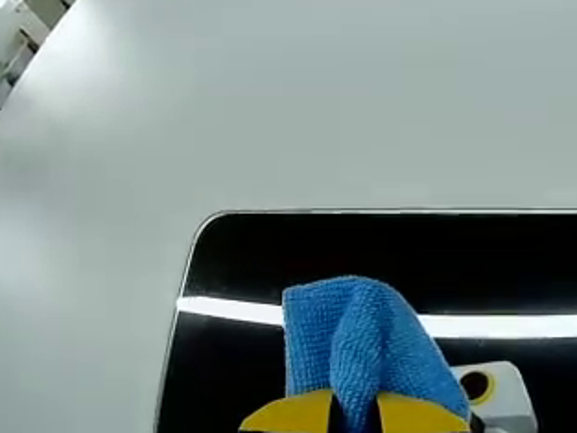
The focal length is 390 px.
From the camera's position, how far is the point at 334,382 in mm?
100

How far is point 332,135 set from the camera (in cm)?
18.4

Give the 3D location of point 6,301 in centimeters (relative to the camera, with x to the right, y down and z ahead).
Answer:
(-24.0, 6.9, 25.8)

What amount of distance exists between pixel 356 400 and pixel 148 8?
1.420 ft

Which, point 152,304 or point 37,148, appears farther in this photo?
point 37,148

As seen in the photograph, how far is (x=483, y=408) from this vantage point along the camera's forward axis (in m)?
0.103

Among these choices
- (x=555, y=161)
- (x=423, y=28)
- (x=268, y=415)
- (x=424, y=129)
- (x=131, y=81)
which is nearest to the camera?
(x=268, y=415)

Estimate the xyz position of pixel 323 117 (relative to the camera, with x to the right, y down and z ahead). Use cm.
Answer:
(1.7, -5.1, 19.2)

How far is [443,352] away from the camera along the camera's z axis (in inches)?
4.72

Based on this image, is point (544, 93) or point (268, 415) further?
point (544, 93)

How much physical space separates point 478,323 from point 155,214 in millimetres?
174

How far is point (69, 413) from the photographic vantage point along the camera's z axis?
0.183m

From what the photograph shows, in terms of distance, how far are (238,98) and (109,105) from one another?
0.144 metres

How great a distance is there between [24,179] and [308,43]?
0.303 m

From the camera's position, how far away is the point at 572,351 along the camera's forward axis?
0.099 m

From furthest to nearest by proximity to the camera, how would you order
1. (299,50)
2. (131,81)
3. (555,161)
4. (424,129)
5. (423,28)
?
(131,81), (299,50), (423,28), (424,129), (555,161)

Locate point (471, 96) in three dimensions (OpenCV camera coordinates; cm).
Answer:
(8.5, -5.7, 16.2)

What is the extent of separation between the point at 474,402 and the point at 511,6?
211 millimetres

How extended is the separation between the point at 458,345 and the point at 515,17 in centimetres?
18.1

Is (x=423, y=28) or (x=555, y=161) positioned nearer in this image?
(x=555, y=161)

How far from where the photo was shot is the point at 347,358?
0.102m

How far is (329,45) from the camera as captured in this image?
8.46 inches

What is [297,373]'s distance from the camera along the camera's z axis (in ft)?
0.371
